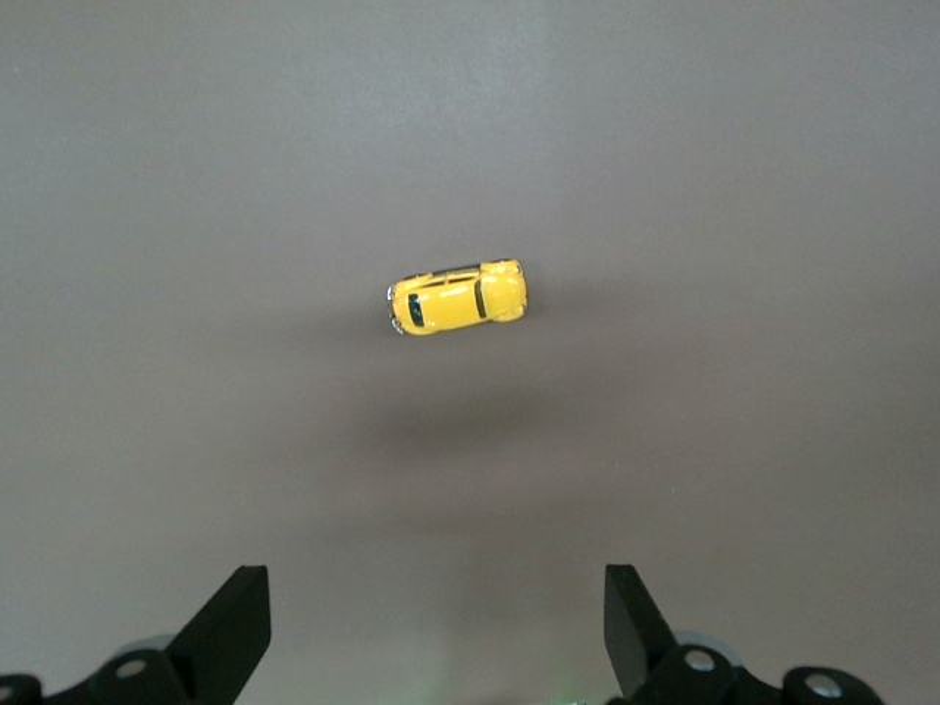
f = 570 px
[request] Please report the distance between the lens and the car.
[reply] 16.9 inches
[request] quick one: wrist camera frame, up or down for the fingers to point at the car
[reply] up
